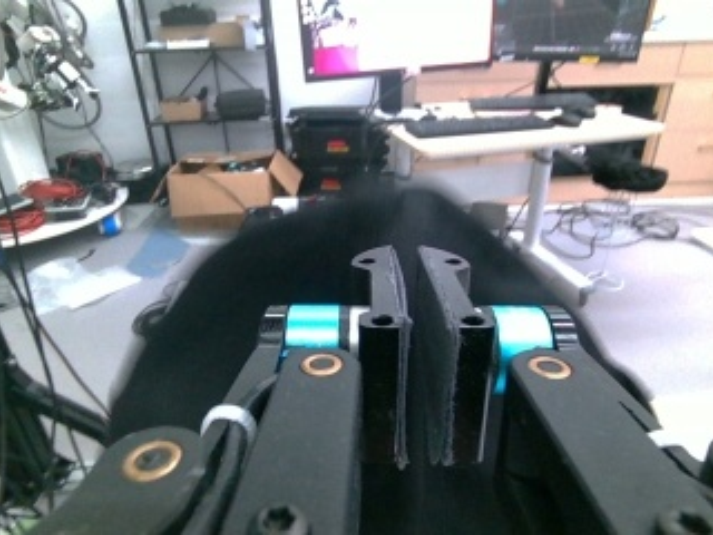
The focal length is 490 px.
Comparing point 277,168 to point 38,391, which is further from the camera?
point 277,168

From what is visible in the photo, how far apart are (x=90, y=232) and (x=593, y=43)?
2409mm

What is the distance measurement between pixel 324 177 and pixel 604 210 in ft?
5.008

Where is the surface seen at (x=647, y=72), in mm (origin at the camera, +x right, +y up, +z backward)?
(1423, 955, -2344)

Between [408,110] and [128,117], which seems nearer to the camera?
[408,110]

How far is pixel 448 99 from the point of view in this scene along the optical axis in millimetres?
2349

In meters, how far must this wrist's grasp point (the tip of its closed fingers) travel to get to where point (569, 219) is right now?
2.635

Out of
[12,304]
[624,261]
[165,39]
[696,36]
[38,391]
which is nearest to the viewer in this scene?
[38,391]

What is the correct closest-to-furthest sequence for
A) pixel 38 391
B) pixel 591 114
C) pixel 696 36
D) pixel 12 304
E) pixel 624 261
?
pixel 38 391 → pixel 591 114 → pixel 12 304 → pixel 624 261 → pixel 696 36

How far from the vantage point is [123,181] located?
2.743m

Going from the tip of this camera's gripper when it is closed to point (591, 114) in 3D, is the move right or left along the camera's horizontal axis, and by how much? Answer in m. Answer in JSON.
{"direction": "right", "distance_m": 0.753}

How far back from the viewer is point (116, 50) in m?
2.649

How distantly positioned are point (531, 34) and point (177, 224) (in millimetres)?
1899

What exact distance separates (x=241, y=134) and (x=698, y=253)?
7.991ft

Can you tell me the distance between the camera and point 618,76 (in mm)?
2346

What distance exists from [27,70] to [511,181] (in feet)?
7.321

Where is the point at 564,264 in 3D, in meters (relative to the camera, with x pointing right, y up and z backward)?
(0.899, 0.015, -2.080)

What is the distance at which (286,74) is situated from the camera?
276.4cm

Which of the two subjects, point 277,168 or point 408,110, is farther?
point 277,168

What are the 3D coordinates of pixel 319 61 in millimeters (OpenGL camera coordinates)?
(-111, 623, -1459)

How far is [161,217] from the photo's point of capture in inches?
104.98

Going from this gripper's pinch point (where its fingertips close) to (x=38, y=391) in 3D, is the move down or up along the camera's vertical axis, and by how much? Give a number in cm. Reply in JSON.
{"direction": "down", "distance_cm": 26.1}

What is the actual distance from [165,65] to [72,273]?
1.409 metres

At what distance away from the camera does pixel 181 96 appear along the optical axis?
9.173 ft

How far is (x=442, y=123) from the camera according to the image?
4.728 ft

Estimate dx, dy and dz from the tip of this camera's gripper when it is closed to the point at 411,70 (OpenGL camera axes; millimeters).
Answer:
(161, 628, -1404)

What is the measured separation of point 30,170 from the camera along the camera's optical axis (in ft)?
7.883
